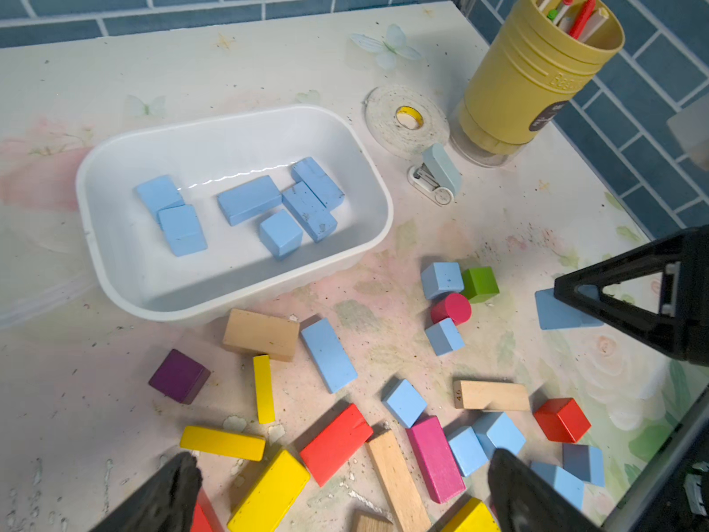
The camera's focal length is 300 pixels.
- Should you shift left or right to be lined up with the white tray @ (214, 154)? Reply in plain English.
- Aligning the TCP with the white tray requires a shift to the left.
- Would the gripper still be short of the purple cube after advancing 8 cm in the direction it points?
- yes
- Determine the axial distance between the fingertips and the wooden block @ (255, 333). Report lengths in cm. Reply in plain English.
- The fingertips would draw even with the wooden block @ (255, 333) after a forward move of 14.4 cm.
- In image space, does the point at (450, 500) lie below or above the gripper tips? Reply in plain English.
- The point at (450, 500) appears below the gripper tips in the picture.
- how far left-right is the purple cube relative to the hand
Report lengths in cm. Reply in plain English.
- With respect to the gripper tips, the lateral displacement of the purple cube is 12.3 cm left.
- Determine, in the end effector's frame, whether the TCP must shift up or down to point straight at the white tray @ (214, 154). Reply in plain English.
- To aim directly at the white tray @ (214, 154), the end effector must shift, in its own frame, up.
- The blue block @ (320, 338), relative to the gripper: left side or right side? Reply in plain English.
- In this image, the blue block @ (320, 338) sits on the gripper's left.
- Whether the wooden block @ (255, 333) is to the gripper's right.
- no
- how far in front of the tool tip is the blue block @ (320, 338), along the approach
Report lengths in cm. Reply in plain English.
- The fingertips would draw even with the blue block @ (320, 338) after a forward move of 16.3 cm.
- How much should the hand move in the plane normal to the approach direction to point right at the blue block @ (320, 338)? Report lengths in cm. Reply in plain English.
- To line the gripper up with the blue block @ (320, 338) in its own frame, it should move 2.0 cm left and 7.9 cm down.
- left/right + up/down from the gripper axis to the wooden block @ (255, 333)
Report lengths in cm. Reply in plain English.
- To line the gripper up with the wooden block @ (255, 333) in its own frame, it should move 7.3 cm left and 5.9 cm down.
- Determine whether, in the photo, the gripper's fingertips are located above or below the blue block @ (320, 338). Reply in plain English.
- The gripper's fingertips appear below the blue block @ (320, 338) in the photo.
